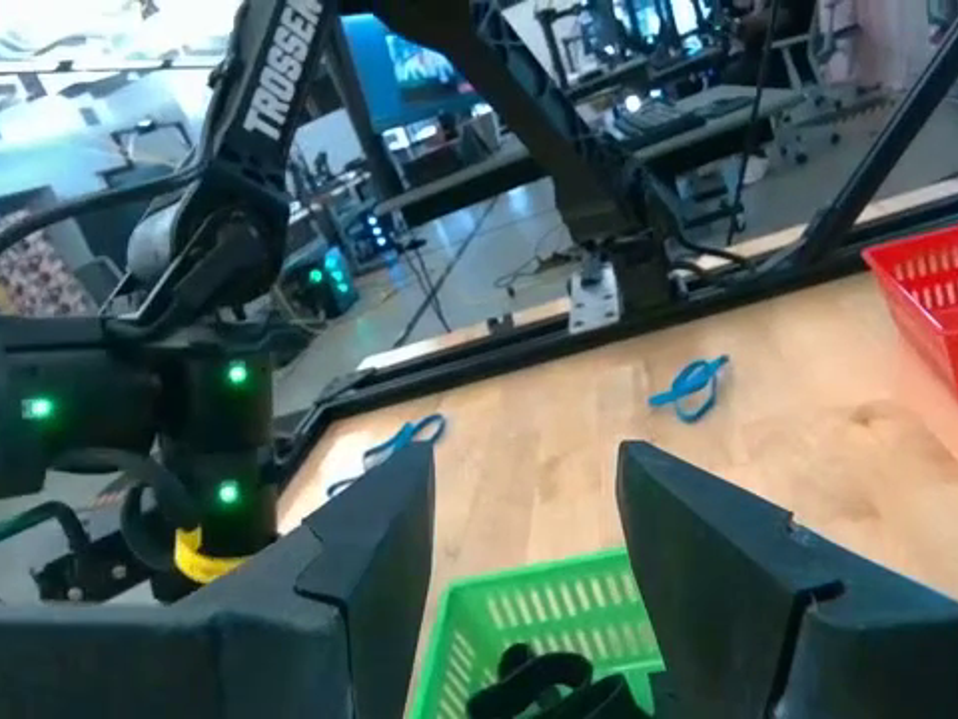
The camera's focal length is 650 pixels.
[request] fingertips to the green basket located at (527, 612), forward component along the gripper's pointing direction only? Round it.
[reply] It's 14 cm.
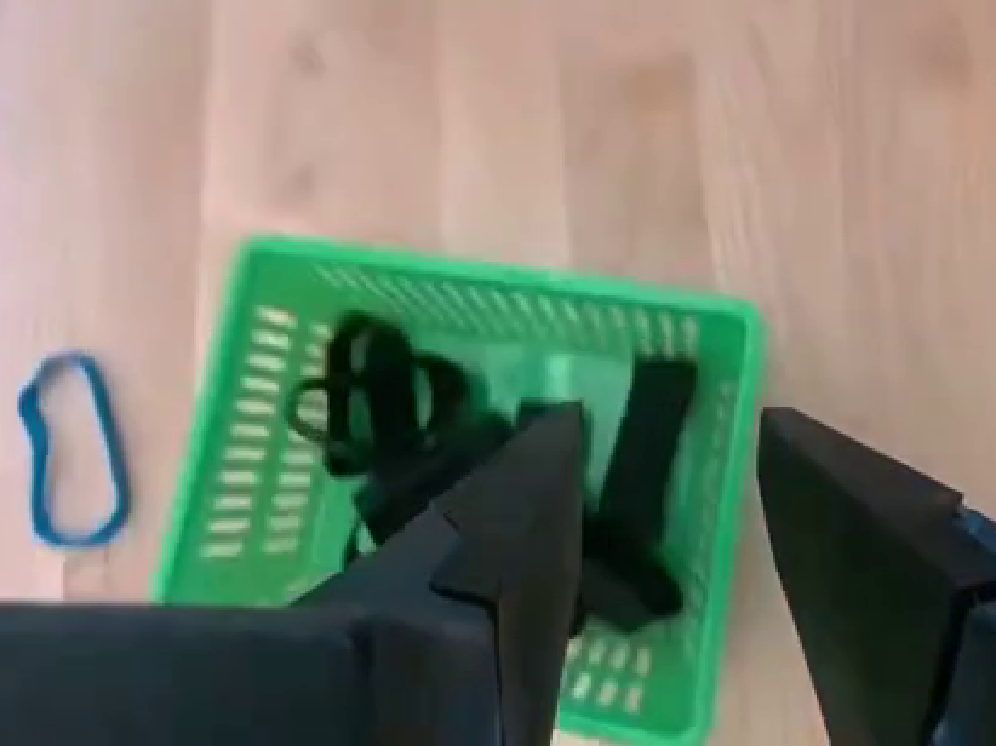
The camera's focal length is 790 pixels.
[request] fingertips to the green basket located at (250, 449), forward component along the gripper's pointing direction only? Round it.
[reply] It's 11 cm.
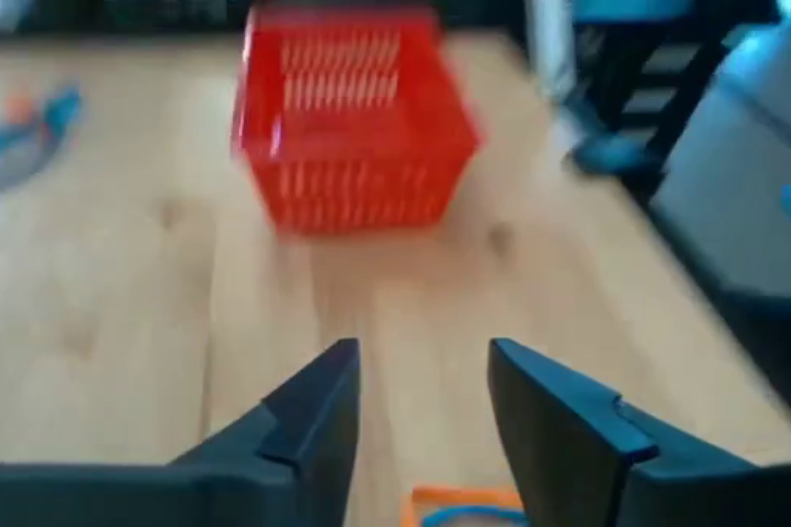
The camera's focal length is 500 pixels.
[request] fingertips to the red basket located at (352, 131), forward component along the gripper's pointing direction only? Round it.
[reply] It's 24 cm.
